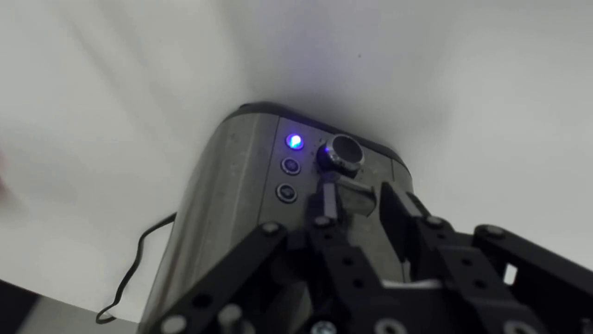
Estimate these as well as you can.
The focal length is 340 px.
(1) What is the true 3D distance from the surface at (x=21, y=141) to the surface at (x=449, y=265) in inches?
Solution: 13.4 inches
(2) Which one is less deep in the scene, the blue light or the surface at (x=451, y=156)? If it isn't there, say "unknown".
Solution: the blue light
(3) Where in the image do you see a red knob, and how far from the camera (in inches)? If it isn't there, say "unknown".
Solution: unknown
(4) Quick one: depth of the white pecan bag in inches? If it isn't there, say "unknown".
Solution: unknown
